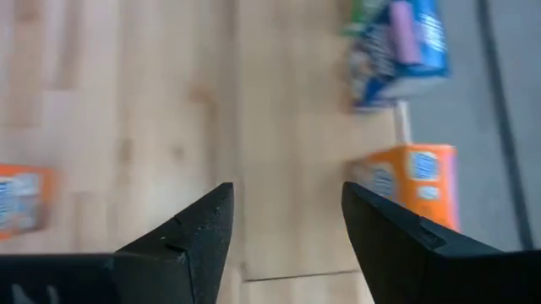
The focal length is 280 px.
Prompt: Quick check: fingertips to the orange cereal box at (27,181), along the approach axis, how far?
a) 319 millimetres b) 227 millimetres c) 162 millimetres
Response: c

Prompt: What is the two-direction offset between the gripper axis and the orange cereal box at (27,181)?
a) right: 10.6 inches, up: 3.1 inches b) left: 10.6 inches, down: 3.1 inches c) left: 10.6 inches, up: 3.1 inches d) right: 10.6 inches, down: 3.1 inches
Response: b

